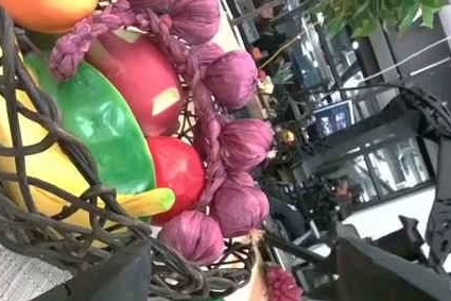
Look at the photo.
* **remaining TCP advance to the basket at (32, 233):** 5 cm
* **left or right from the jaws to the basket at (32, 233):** left
